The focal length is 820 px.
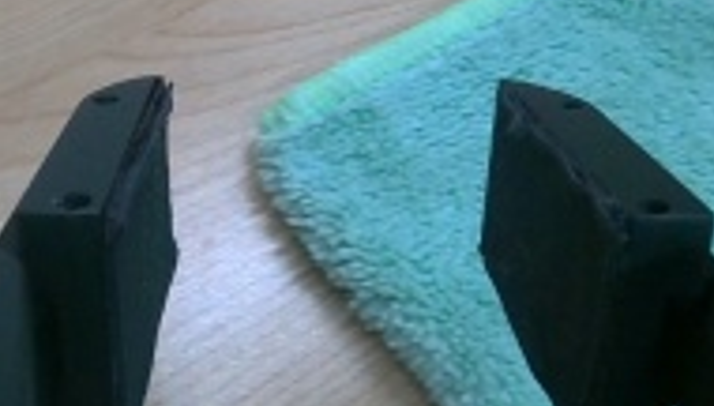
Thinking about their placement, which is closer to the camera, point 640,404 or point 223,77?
point 640,404

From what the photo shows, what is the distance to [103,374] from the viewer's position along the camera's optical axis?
0.251ft

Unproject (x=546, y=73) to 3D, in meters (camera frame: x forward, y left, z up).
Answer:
(0.177, -0.040, 0.028)

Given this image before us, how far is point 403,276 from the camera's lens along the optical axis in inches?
5.85

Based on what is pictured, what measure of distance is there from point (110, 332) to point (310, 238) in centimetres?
7.7

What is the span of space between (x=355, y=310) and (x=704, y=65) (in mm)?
102

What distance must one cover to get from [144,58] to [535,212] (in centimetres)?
10.5

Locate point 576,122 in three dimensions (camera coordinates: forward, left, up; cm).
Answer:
(8.4, -2.2, 0.8)

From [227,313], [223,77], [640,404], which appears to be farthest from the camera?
[223,77]

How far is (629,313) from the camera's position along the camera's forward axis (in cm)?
7.1

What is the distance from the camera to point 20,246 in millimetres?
73

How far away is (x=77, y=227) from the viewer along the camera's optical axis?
7.2 centimetres

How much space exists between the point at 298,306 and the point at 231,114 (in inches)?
1.63

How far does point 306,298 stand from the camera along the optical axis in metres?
0.150

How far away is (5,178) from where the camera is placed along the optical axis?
0.144 metres

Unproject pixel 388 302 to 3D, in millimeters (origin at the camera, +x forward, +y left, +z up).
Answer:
(147, -5, -17)

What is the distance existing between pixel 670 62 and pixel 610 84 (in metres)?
0.018

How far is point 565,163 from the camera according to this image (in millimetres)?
77

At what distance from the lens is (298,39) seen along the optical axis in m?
0.175

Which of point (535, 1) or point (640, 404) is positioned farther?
point (535, 1)

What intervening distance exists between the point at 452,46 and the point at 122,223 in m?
0.111

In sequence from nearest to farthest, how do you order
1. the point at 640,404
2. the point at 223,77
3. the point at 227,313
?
the point at 640,404 → the point at 227,313 → the point at 223,77
